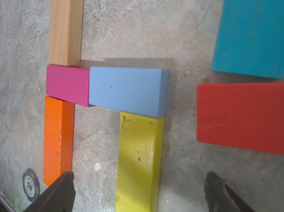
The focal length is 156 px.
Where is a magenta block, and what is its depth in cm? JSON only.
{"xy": [67, 84], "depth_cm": 14.0}
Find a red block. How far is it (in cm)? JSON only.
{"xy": [281, 120], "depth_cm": 6.7}
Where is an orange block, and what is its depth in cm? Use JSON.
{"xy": [58, 137], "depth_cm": 15.0}
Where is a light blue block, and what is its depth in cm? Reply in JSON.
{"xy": [127, 91], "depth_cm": 10.6}
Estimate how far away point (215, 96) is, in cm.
8.0
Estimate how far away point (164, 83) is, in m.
0.099
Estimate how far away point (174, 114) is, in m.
0.106
